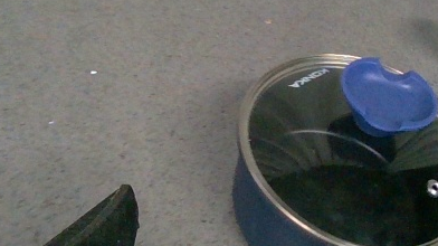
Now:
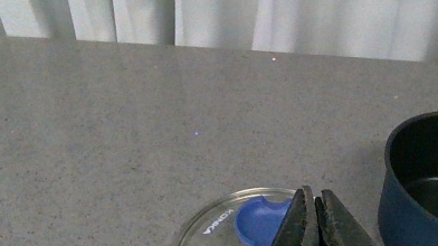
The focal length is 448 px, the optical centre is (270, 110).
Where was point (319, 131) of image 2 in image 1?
[172, 68]
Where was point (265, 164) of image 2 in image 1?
[98, 118]
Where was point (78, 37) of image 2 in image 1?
out of view
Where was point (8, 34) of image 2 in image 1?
out of view
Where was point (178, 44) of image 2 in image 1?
out of view
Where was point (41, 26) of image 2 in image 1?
out of view
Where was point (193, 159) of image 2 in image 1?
out of view
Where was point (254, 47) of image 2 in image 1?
out of view
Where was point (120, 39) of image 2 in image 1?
out of view
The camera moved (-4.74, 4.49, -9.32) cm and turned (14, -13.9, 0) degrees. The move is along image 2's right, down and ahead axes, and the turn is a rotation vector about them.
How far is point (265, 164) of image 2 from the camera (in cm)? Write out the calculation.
Same point in image 1: (98, 118)
Lens distortion: small
Corrected for the turn = (98, 118) rotated by (-14, 13.9, 0) degrees = (211, 227)
Parallax in y = 227 - 164 = 63 px
Pixels from centre = 227 - 110 = 117 px
Depth = (focal length · move down - pixels from centre · move ahead) / parallax = (448 · 4.49 - 117 · (-9.32)) / 63 = (2011.52 - (-1090.44)) / 63 = 3101.96 / 63 = 49.2 cm
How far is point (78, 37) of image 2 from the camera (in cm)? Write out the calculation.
Same point in image 1: out of view, so can't triangulate
Depth ≈ 75.7 cm
